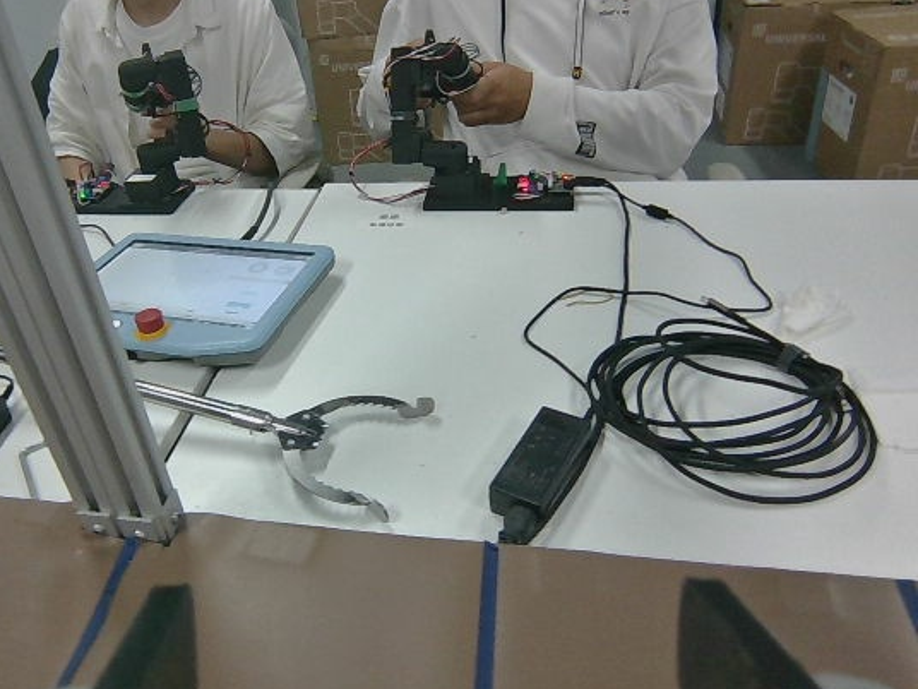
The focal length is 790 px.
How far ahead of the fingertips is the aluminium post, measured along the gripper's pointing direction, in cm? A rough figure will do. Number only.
26
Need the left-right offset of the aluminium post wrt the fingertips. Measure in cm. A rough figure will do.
left: 20
